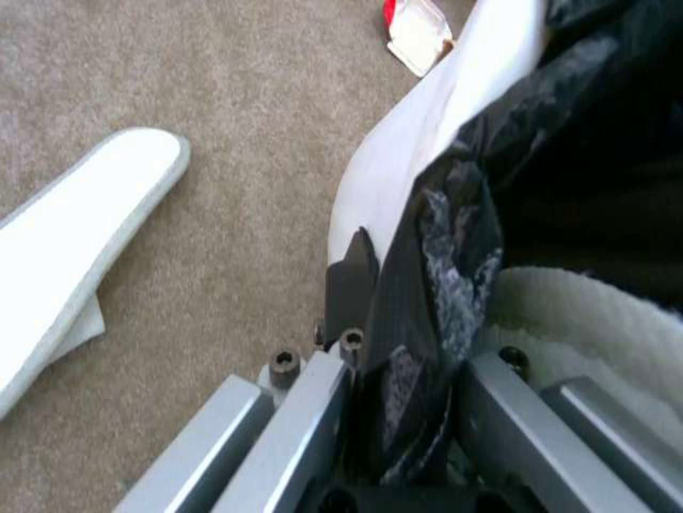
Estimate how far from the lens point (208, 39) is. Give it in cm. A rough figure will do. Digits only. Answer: 44
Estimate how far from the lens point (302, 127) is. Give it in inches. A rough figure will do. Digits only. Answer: 17
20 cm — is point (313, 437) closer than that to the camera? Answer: Yes.
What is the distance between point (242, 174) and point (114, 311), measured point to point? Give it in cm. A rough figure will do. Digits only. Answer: 16
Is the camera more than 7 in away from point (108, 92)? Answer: Yes.
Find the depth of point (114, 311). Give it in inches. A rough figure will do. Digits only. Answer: 11
